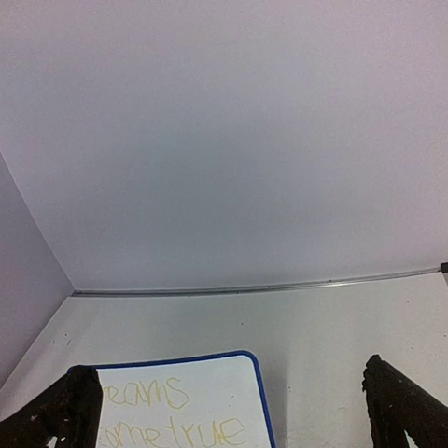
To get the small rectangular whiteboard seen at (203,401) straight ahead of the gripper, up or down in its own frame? down
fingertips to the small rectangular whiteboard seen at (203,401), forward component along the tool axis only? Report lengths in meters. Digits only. 0.183
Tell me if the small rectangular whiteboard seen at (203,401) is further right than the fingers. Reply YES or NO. NO
